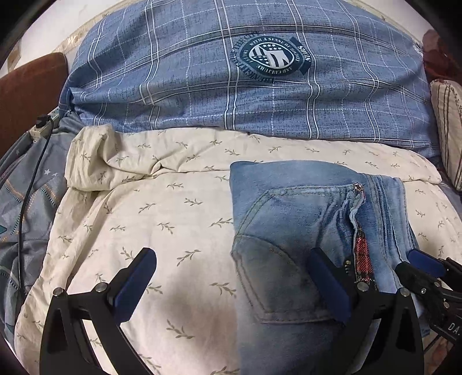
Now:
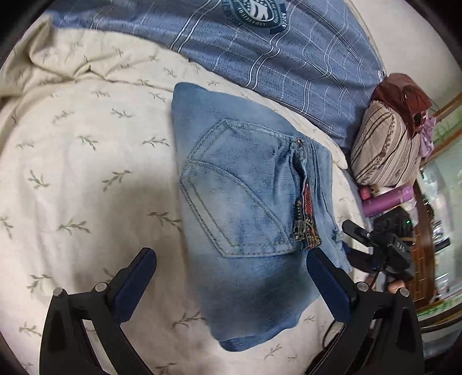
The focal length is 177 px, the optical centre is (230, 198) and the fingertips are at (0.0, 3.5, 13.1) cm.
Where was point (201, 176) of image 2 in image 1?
[244, 248]
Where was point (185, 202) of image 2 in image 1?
[235, 272]
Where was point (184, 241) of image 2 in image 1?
[236, 308]
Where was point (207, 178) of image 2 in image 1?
[248, 250]
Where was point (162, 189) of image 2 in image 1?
[225, 262]
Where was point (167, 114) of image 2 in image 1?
[232, 194]
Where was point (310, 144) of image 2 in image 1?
[375, 185]
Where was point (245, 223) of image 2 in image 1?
[281, 290]
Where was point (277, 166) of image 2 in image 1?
[325, 230]
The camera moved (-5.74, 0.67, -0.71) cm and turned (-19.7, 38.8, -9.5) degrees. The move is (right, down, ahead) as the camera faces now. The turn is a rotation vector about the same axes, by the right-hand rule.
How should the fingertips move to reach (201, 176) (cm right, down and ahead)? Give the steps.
Match in image 1: (244, 248)
Lens distortion: small
Corrected for the turn = (244, 248) rotated by (19.7, -38.8, 9.5) degrees = (106, 178)
Parallax in x = 106 - 201 = -95 px
Pixels from centre = 106 - 230 = -124 px
Depth = (focal length · move right - pixels from centre · move ahead) / parallax = (177 · (-5.74) - (-124) · (-0.71)) / (-95) = (-1015.98 - 88.04) / (-95) = -1104.02 / (-95) = 11.6 cm
Right of the camera = (x - centre x) · depth / focal length = (201 - 230) · 11.6 / 177 = -1.9 cm
Down from the camera = (y - centre y) · depth / focal length = (176 - 198) · 11.6 / 177 = -1.4 cm
Offset = (right, down, depth) - fingertips = (-1.9, -1.4, 11.6) - (0.0, 3.5, 13.1) = (-1.9, -4.9, -1.5) cm
Would the fingertips close on that exact spot? no
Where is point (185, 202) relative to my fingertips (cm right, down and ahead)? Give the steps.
Match in image 1: (235, 272)
Lens distortion: small
Corrected for the turn = (235, 272) rotated by (19.7, -38.8, 9.5) degrees = (90, 204)
Parallax in x = 90 - 185 = -95 px
Pixels from centre = 90 - 230 = -140 px
Depth = (focal length · move right - pixels from centre · move ahead) / parallax = (177 · (-5.74) - (-140) · (-0.71)) / (-95) = (-1015.98 - 99.4) / (-95) = -1115.38 / (-95) = 11.7 cm
Right of the camera = (x - centre x) · depth / focal length = (185 - 230) · 11.7 / 177 = -3.0 cm
Down from the camera = (y - centre y) · depth / focal length = (202 - 198) · 11.7 / 177 = 0.3 cm
Offset = (right, down, depth) - fingertips = (-3.0, 0.3, 11.7) - (0.0, 3.5, 13.1) = (-3.0, -3.2, -1.4) cm
Would the fingertips close on that exact spot? no
